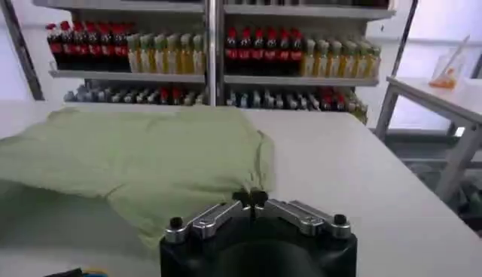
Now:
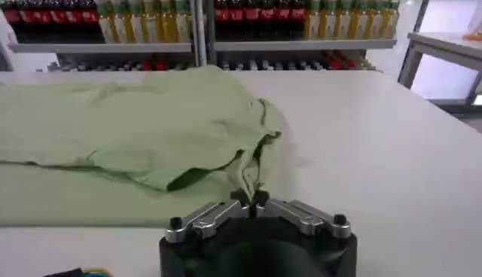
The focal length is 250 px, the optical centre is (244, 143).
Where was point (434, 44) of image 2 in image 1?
[406, 89]
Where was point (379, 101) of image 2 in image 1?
[345, 137]
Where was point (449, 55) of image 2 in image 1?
[417, 98]
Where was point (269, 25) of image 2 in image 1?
[271, 63]
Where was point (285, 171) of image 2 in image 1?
[277, 181]
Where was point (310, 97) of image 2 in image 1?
[298, 133]
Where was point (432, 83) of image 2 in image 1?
[417, 115]
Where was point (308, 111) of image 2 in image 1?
[295, 143]
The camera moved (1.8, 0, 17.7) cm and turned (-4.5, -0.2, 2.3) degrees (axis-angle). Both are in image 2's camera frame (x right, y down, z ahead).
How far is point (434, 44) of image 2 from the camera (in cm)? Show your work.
Same point in image 1: (406, 89)
Lens distortion: small
With the camera's turn undone = (406, 89) rotated by (4.5, 0.2, -2.3) degrees = (408, 61)
Parallax in x = 408 - 434 = -26 px
Pixels from centre = 408 - 244 = 164 px
Depth = (focal length × move right - pixels from centre × move ahead) / parallax = (250 × 1.8 - 164 × 17.7) / (-26) = (450 - 2902.8) / (-26) = -2452.8 / (-26) = 94.3 cm
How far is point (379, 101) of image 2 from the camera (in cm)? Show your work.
Same point in image 1: (345, 137)
Lens distortion: small
With the camera's turn undone = (345, 137) rotated by (4.5, 0.2, -2.3) degrees = (346, 113)
Parallax in x = 346 - 379 = -33 px
Pixels from centre = 346 - 244 = 102 px
Depth = (focal length × move right - pixels from centre × move ahead) / parallax = (250 × 1.8 - 102 × 17.7) / (-33) = (450 - 1805.4) / (-33) = -1355.4 / (-33) = 41.1 cm
